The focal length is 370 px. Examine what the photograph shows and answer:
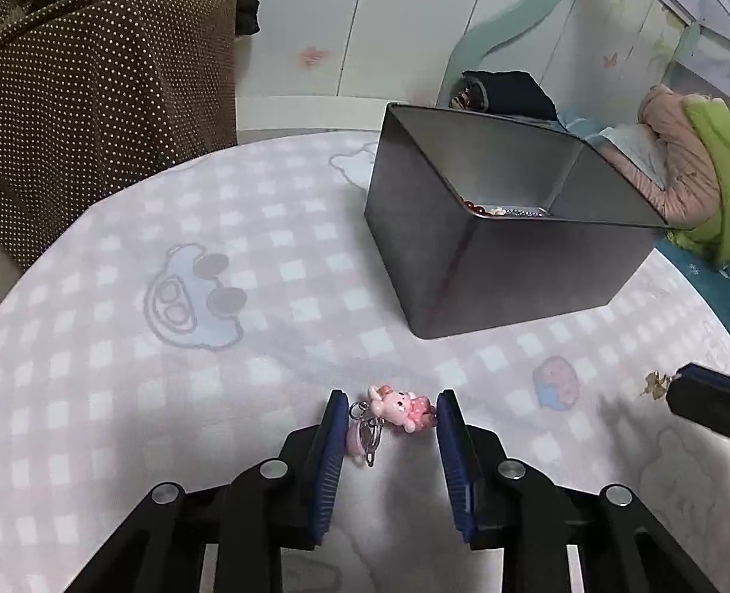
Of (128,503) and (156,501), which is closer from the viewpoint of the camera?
(156,501)

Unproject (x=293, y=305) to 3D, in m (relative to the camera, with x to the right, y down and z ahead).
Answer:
(-0.032, 0.004, 0.160)

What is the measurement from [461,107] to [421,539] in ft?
4.17

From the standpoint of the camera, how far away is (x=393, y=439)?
127 millimetres

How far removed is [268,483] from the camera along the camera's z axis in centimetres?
7.3

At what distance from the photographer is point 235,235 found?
18.3 centimetres

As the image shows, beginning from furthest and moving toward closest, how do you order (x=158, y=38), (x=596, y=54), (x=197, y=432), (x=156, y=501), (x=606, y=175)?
(x=596, y=54) → (x=158, y=38) → (x=606, y=175) → (x=197, y=432) → (x=156, y=501)

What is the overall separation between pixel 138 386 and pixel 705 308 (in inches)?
16.09

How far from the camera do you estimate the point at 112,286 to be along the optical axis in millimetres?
150

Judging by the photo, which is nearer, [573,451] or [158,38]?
[573,451]

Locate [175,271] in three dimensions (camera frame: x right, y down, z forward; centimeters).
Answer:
(-9.4, -1.3, 16.2)

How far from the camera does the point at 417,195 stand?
0.14 meters

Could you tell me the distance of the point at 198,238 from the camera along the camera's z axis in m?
0.18

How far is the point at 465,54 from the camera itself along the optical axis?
106.5cm

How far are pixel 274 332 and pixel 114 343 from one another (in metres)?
0.07

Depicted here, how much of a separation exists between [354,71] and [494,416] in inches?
50.20

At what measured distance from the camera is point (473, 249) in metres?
0.12

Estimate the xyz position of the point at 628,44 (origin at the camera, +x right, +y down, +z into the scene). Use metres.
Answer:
(1.134, -1.150, 0.995)

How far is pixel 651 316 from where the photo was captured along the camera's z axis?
196 millimetres

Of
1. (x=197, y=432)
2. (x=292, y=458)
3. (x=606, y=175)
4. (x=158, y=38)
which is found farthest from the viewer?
(x=158, y=38)

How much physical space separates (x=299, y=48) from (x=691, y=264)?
149.5 cm

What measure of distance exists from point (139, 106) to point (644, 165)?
143.0 cm
